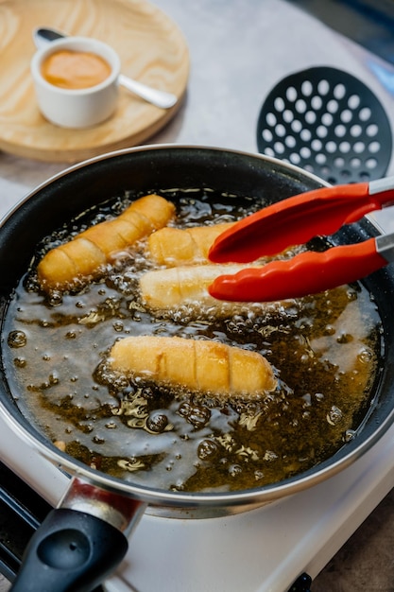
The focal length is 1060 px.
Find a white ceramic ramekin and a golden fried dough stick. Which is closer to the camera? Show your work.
White ceramic ramekin: at (77, 98), depth ≈ 84.5 cm
Golden fried dough stick: at (193, 364), depth ≈ 66.7 cm
Depths: 66.7 < 84.5
Answer: golden fried dough stick
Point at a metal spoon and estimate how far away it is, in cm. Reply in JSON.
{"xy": [124, 80], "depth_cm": 89.5}
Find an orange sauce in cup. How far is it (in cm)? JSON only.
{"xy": [75, 69], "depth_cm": 86.8}
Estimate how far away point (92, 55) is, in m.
0.88
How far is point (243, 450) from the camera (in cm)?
66.0
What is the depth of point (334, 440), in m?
0.67
